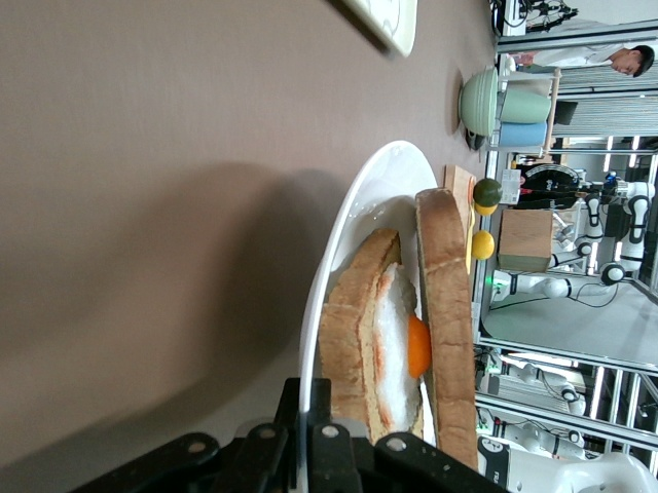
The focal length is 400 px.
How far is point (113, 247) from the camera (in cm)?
13.0
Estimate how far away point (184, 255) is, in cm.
15.9
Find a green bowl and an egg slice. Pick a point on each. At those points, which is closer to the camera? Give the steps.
Green bowl: pixel (478, 92), depth ≈ 68.6 cm
Egg slice: pixel (401, 334), depth ≈ 19.5 cm
Comparison: 19.5 < 68.6
Closer: egg slice
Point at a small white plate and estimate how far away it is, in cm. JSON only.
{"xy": [389, 17], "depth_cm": 32.5}
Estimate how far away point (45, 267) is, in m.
0.112
